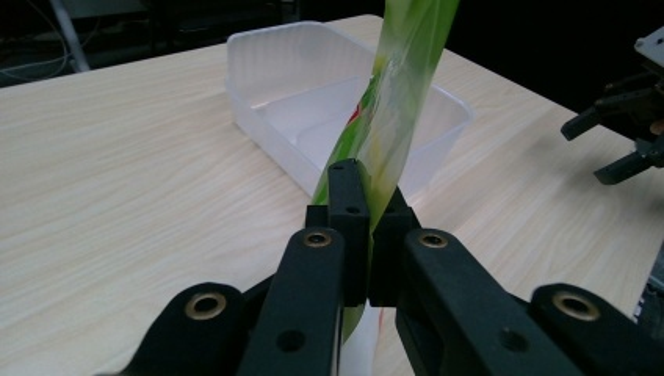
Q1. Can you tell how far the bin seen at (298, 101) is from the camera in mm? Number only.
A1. 353

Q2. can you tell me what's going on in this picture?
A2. a black gripper is holding a shiny, mostly green plastic wrapper in front of a see-through plastic bin on a light wooden table, with part of another gripper off to the right.

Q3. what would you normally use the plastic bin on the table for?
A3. holding or storing things

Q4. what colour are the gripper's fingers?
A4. the gripper's fingers are black.

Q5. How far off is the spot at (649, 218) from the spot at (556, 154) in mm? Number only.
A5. 119

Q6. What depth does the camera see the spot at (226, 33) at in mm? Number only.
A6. 1160

